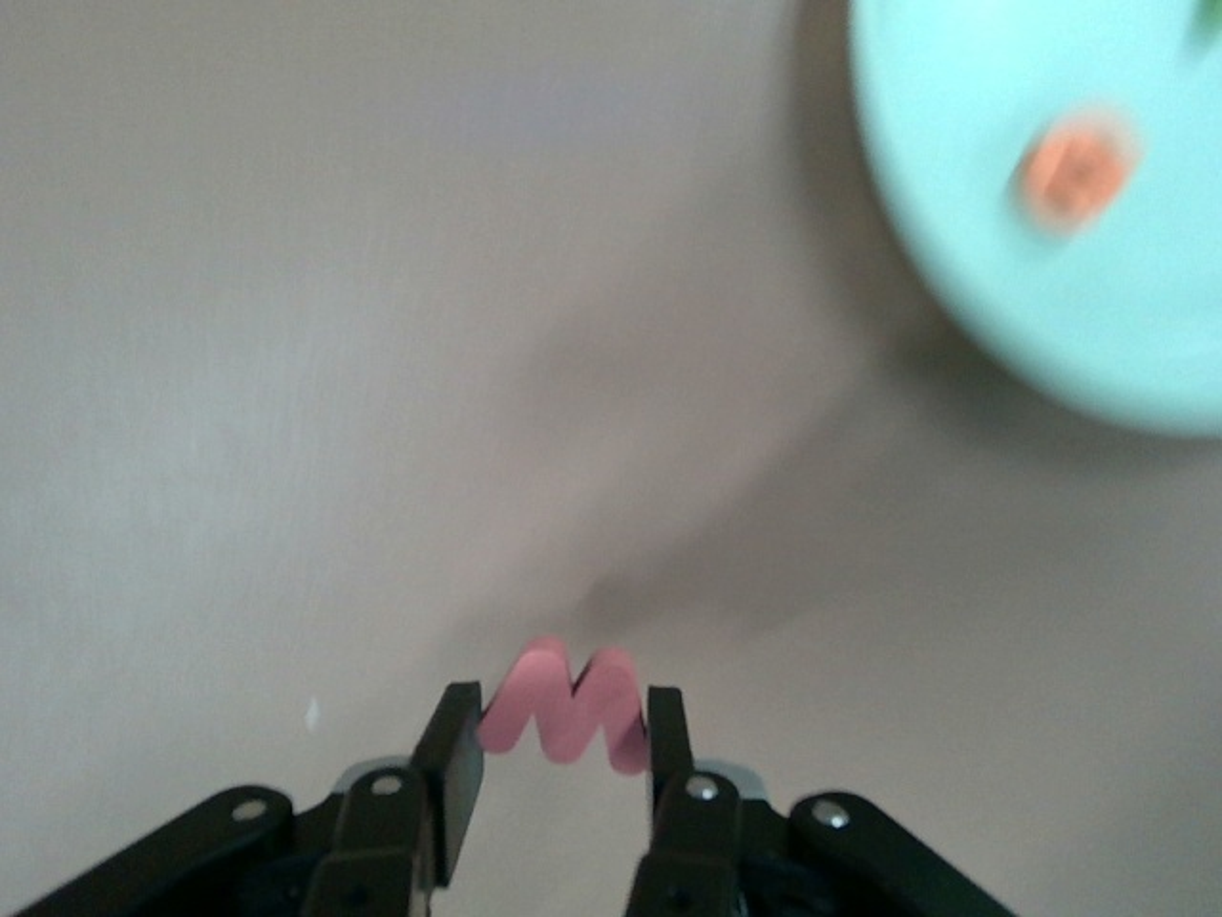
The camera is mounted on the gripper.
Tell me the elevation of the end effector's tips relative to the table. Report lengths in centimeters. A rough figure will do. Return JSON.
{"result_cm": 4}

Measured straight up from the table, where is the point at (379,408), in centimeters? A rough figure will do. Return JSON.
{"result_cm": 0}

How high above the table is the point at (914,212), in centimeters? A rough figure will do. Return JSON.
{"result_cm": 2}

